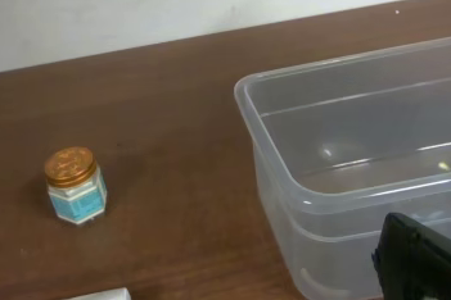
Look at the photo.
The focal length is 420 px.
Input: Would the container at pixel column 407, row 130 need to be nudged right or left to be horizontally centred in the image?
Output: Left
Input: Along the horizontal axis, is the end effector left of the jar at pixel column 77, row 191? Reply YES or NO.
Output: NO
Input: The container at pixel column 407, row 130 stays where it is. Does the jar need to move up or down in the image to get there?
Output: Up
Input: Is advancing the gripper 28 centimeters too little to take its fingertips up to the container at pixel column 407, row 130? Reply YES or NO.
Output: NO
